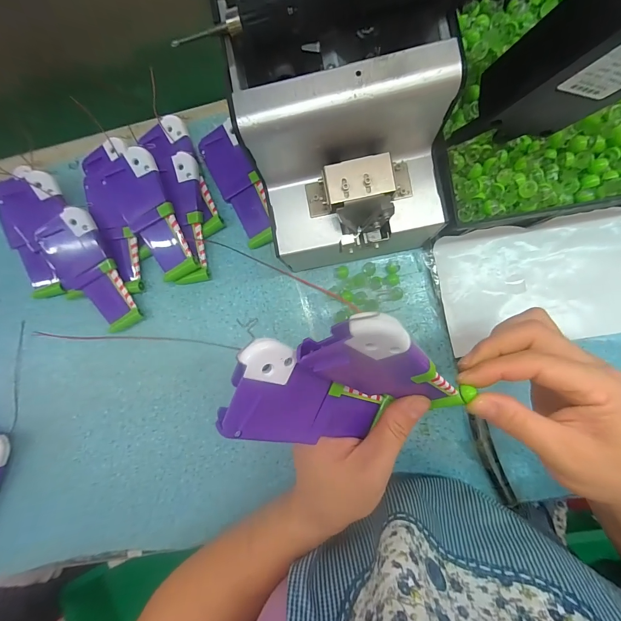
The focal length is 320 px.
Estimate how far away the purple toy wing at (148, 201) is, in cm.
31.2
